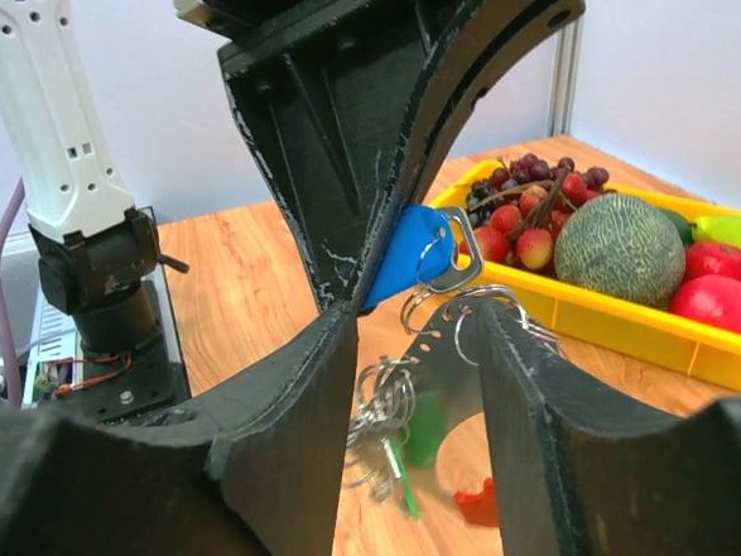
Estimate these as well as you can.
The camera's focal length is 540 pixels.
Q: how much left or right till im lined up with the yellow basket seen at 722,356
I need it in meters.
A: 0.257 m to the right.
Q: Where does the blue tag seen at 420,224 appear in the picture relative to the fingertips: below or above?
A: Above.
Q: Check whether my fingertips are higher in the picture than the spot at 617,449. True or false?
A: True.
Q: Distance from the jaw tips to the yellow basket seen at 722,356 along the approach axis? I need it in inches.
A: 5.4 in.
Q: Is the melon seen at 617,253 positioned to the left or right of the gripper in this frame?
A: Right.
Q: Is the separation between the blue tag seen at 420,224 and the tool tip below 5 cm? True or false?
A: True.
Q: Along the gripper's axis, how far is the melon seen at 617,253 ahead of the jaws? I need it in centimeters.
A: 22.1 cm.
